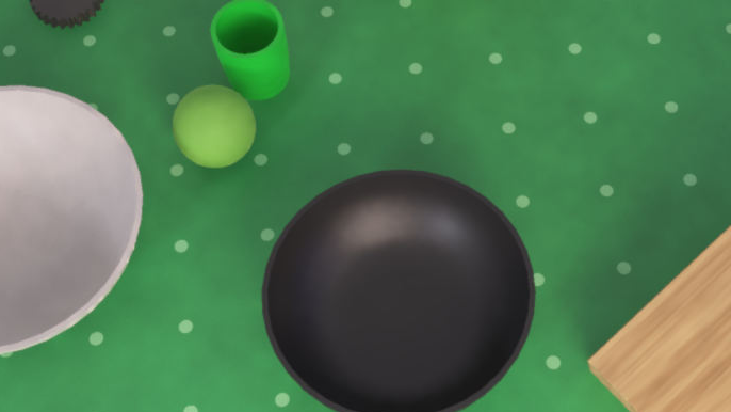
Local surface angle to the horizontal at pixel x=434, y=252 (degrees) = 32
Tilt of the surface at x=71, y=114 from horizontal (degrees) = 67
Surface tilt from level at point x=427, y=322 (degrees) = 0
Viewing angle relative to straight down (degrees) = 27
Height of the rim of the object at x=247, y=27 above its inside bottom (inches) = 2
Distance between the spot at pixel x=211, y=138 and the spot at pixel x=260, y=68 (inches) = 2
